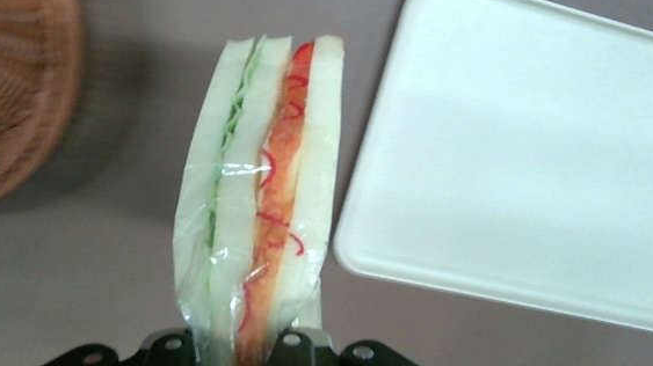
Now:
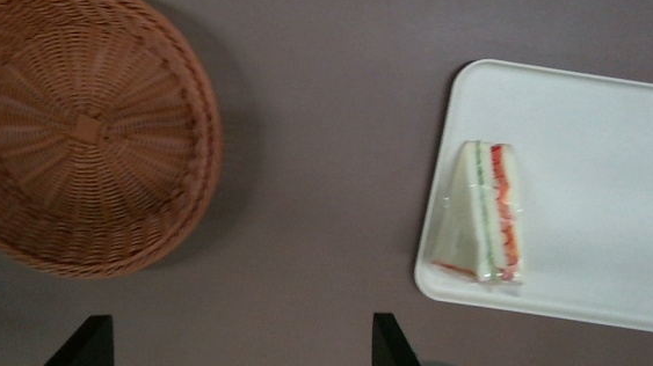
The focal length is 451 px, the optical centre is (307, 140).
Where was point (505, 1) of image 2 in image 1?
out of view
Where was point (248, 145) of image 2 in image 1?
[131, 59]
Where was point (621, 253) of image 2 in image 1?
[575, 231]
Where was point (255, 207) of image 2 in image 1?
[138, 143]
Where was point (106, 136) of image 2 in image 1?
out of view
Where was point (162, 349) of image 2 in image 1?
[13, 313]
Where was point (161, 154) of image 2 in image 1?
[4, 59]
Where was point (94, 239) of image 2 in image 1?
out of view
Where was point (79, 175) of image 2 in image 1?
out of view
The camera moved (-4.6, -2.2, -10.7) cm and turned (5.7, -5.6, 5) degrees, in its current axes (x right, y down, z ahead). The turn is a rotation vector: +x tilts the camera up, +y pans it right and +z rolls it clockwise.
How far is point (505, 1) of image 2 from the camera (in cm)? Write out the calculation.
In image 1: out of view, so can't triangulate
Estimated depth ≈ 44.8 cm
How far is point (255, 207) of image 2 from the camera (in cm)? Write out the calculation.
In image 1: (138, 143)
Lens distortion: small
Corrected for the turn = (138, 143) rotated by (-5.7, 5.6, -5) degrees = (188, 200)
Disparity in x = 188 − 255 = -67 px
Pixels from centre = 188 − 307 = -119 px
Depth = (focal length × move right − pixels from centre × move ahead) / disparity = (451 × (-4.6) − (-119) × (-10.7)) / (-67) = (-2074.6 − 1273.3) / (-67) = -3347.9 / (-67) = 50.0 cm
